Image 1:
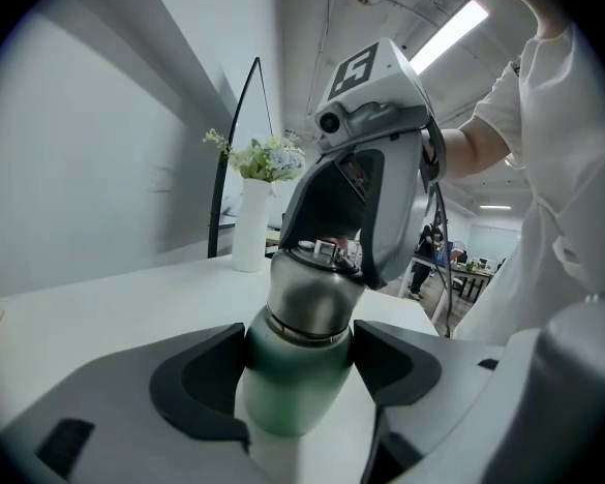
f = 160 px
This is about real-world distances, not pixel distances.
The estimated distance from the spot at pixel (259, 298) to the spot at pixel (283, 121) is 4264 mm.
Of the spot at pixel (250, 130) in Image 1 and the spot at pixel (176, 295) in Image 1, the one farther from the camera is the spot at pixel (250, 130) in Image 1.
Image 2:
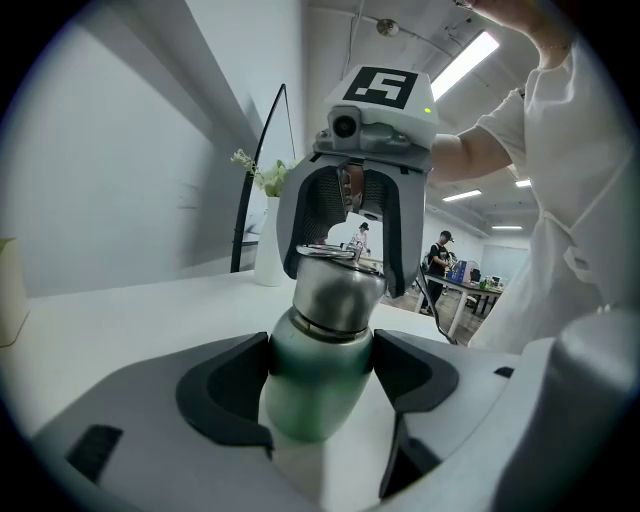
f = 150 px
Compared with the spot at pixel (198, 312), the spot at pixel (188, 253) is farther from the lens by 456 mm.
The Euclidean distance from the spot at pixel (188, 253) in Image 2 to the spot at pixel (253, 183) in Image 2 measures 521 mm.
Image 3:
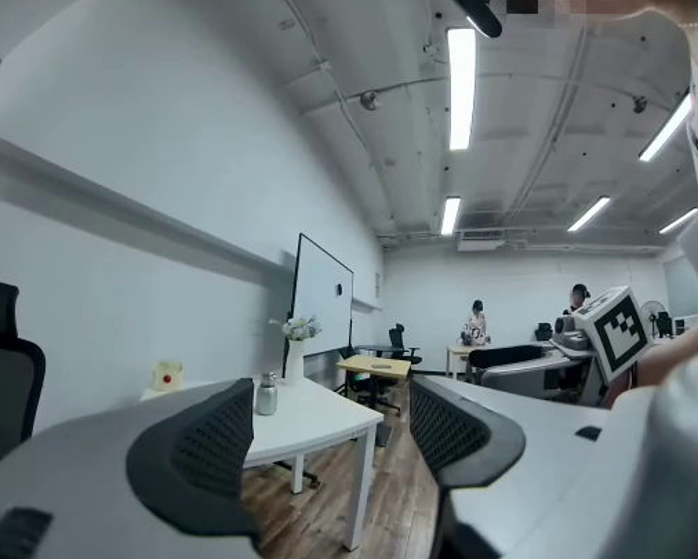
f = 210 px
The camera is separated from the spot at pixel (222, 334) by 1168 mm.
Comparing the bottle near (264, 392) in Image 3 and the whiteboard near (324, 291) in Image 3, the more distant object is the whiteboard.
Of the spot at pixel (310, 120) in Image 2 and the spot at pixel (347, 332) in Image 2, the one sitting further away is the spot at pixel (310, 120) in Image 2.
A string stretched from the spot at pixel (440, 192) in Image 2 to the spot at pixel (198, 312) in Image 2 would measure 6052 mm.
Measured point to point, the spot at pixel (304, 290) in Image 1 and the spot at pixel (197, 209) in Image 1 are 1141 mm apart.
